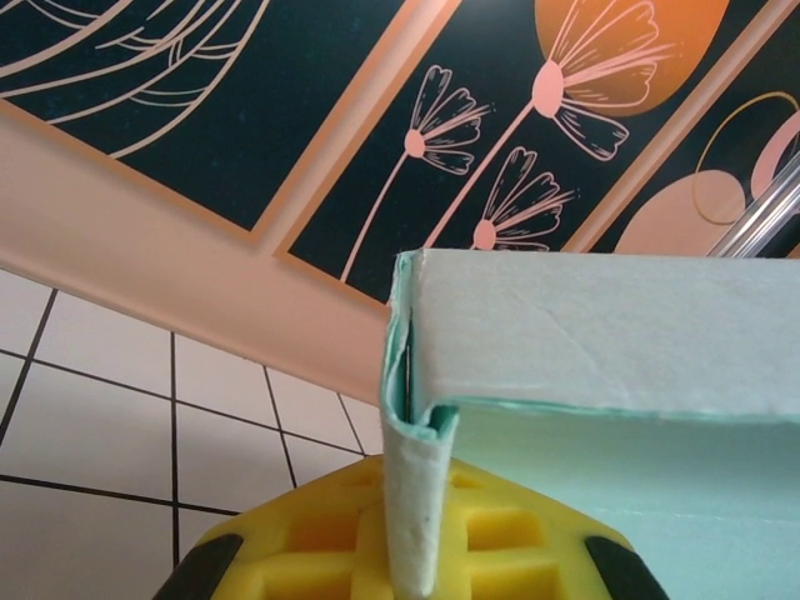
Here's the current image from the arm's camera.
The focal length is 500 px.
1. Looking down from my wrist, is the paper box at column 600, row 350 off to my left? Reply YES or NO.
NO
